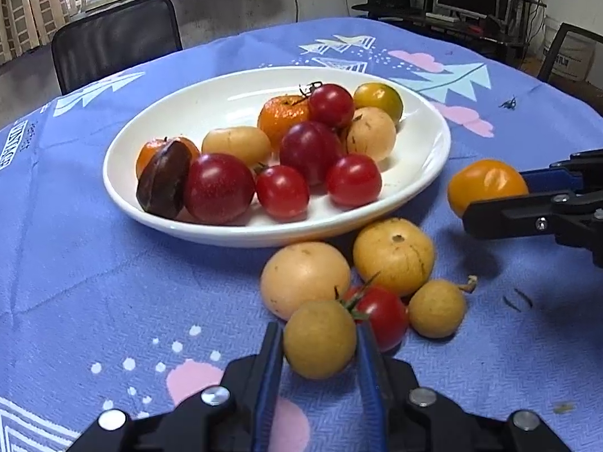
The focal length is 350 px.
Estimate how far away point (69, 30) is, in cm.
70.8
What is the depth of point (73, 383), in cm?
13.0
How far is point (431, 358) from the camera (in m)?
0.14
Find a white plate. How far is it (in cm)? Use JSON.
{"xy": [231, 100], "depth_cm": 31.5}
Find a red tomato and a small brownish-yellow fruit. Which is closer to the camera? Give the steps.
Red tomato: pixel (281, 189), depth ≈ 18.5 cm
Small brownish-yellow fruit: pixel (318, 333), depth ≈ 11.1 cm
Depths: 11.1 < 18.5
Closer: small brownish-yellow fruit
